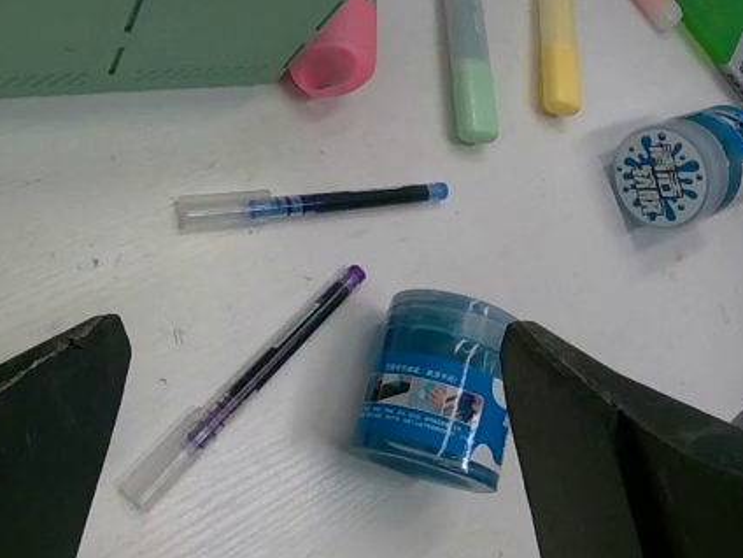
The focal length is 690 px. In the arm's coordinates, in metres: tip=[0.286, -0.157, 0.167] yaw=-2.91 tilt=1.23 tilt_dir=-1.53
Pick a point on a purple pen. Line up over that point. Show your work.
Purple pen: pixel (170, 457)
Spot straight below the gripper: (152, 395)
Gap right in the picture: about 0.010 m
Gap up in the picture: about -0.024 m
Picture right, in the arm's axes = (cos(yaw), sin(yaw)) = (cos(-2.91), sin(-2.91)) = (-0.973, -0.230)
Picture up, in the arm's axes = (-sin(yaw), cos(yaw)) = (0.230, -0.973)
Move = gap right * picture right + gap up * picture up = 0.010 * (-0.973, -0.230) + (-0.024) * (0.230, -0.973) = (-0.015, 0.021) m
Goal = tip + move = (0.286, -0.157) + (-0.015, 0.021) = (0.271, -0.136) m
Distance to move = sqrt((-0.015)^2 + 0.021^2) = 0.026 m
Lined up already (within 0.02 m)? 0.026 >= 0.02, so no
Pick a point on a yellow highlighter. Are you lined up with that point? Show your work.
Yellow highlighter: pixel (561, 92)
Spot straight below the gripper: (152, 395)
Gap right in the picture: about 0.218 m
Gap up in the picture: about 0.182 m
Picture right, in the arm's axes = (cos(yaw), sin(yaw)) = (cos(-2.91), sin(-2.91)) = (-0.973, -0.230)
Picture up, in the arm's axes = (-sin(yaw), cos(yaw)) = (0.230, -0.973)
Move = gap right * picture right + gap up * picture up = 0.218 * (-0.973, -0.230) + 0.182 * (0.230, -0.973) = (-0.170, -0.227) m
Goal = tip + move = (0.286, -0.157) + (-0.170, -0.227) = (0.116, -0.384) m
Distance to move = sqrt((-0.170)^2 + (-0.227)^2) = 0.284 m
Lined up (within 0.02 m)? 0.284 >= 0.02, so no
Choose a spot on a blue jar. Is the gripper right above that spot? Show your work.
Blue jar: pixel (431, 422)
Spot straight below the gripper: (152, 395)
Gap right in the picture: about 0.096 m
Gap up in the picture: about -0.011 m
Picture right, in the arm's axes = (cos(yaw), sin(yaw)) = (cos(-2.91), sin(-2.91)) = (-0.973, -0.230)
Picture up, in the arm's axes = (-sin(yaw), cos(yaw)) = (0.230, -0.973)
Move = gap right * picture right + gap up * picture up = 0.096 * (-0.973, -0.230) + (-0.011) * (0.230, -0.973) = (-0.096, -0.011) m
Goal = tip + move = (0.286, -0.157) + (-0.096, -0.011) = (0.190, -0.168) m
Distance to move = sqrt((-0.096)^2 + (-0.011)^2) = 0.097 m
Lined up (within 0.02 m)? 0.097 >= 0.02, so no
